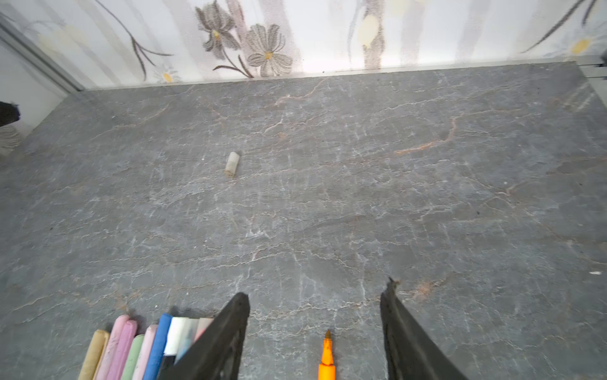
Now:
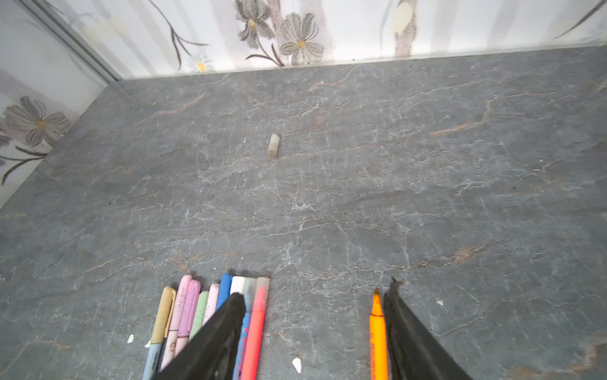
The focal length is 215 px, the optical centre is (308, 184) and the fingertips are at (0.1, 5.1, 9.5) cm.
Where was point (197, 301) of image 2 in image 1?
[130, 347]
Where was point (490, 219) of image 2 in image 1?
[452, 248]
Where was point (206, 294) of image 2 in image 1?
[141, 339]
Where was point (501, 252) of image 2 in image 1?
[462, 286]
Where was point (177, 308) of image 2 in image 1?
[107, 357]
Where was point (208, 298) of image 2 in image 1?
[142, 343]
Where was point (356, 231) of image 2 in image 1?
[311, 262]
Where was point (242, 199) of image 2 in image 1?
[194, 224]
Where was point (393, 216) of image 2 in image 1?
[351, 245]
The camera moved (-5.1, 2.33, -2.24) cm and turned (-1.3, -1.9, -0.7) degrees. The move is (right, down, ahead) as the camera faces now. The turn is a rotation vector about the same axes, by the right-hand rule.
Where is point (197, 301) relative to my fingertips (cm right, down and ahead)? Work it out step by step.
Same point in image 1: (130, 347)
Lens distortion: small
With the camera's turn undone = (130, 347) rotated by (1.3, 1.9, 0.7) degrees = (143, 333)
Disparity in x = 143 - 197 = -54 px
Pixels from centre = 143 - 308 = -165 px
Depth = (focal length * move right - pixels from centre * move ahead) / disparity = (215 * (-5.1) - (-165) * (-2.24)) / (-54) = (-1096.5 - 369.6) / (-54) = -1466.1 / (-54) = 27.1 cm
Right of the camera ~ -14.0 cm
Down from the camera ~ 13.7 cm
From the fingertips = (right, down, depth) - fingertips = (-14.0, 13.7, 27.1) - (0.1, 5.1, 9.5) = (-14.1, 8.6, 17.6) cm
Between the fingers? no
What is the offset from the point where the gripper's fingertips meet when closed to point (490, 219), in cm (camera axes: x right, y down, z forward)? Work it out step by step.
Same point in image 1: (452, 248)
Lens distortion: small
With the camera's turn undone = (452, 248) rotated by (1.3, 1.9, 0.7) degrees = (461, 246)
Disparity in x = 461 - 490 = -29 px
Pixels from centre = 461 - 308 = 153 px
Depth = (focal length * move right - pixels from centre * move ahead) / disparity = (215 * (-5.1) - 153 * (-2.24)) / (-29) = (-1096.5 - (-342.72)) / (-29) = -753.78 / (-29) = 26.0 cm
Right of the camera ~ 22.1 cm
Down from the camera ~ 4.0 cm
From the fingertips = (right, down, depth) - fingertips = (22.1, 4.0, 26.0) - (0.1, 5.1, 9.5) = (22.0, -1.1, 16.5) cm
Between the fingers? no
